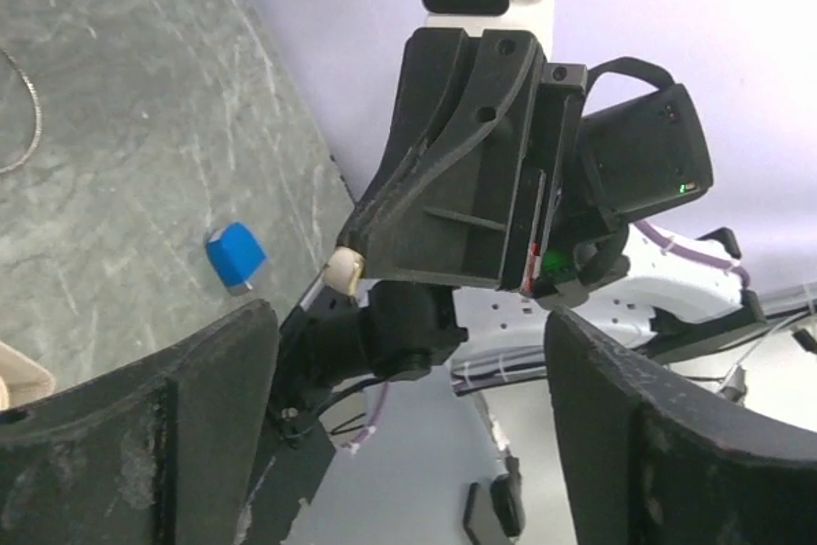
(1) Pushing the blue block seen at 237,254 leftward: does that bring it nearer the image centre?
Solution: no
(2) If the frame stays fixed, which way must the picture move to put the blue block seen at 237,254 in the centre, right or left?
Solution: right
